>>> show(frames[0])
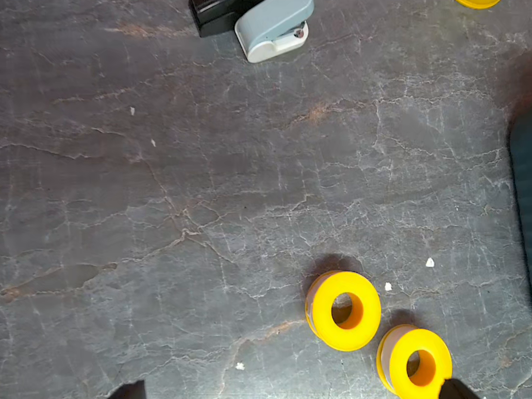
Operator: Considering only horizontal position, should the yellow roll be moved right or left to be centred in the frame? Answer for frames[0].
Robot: Left
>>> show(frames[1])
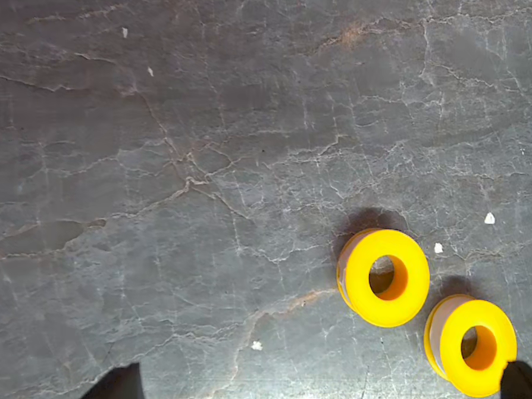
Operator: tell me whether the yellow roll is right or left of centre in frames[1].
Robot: Right
